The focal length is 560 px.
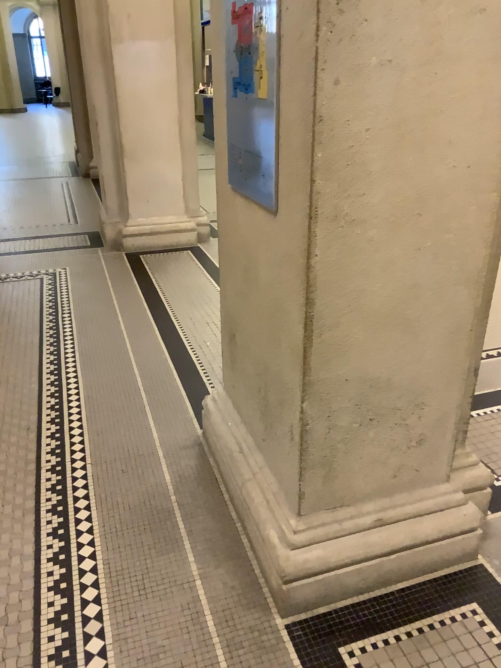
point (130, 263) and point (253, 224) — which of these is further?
point (130, 263)

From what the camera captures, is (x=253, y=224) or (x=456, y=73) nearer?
(x=456, y=73)

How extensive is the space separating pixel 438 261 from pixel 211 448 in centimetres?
136

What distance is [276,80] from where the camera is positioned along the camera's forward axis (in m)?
1.34

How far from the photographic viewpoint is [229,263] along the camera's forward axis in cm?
209

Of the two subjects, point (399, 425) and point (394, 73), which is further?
point (399, 425)

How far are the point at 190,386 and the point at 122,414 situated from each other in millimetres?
406

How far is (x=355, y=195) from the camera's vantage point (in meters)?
1.33

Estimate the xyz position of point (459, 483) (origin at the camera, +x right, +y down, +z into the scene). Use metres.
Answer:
(0.73, 0.54, 1.93)

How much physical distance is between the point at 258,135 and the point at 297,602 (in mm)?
1402

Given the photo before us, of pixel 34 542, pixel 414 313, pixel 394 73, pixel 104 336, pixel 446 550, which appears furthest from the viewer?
pixel 104 336

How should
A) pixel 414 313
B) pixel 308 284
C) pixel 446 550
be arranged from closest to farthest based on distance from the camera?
1. pixel 308 284
2. pixel 414 313
3. pixel 446 550

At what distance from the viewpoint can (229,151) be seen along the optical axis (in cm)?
188

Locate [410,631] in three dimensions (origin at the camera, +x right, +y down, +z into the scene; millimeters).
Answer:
(477, 908, 1654)

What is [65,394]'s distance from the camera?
2.88m

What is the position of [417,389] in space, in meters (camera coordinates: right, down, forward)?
(0.50, 0.18, 1.65)

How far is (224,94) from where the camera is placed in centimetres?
182

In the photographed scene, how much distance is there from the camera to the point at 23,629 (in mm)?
1681

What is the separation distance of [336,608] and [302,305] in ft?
3.23

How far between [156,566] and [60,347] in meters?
1.86

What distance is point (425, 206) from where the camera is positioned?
1.40 metres

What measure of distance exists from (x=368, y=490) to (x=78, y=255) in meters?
3.91

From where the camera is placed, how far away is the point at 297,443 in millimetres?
1640
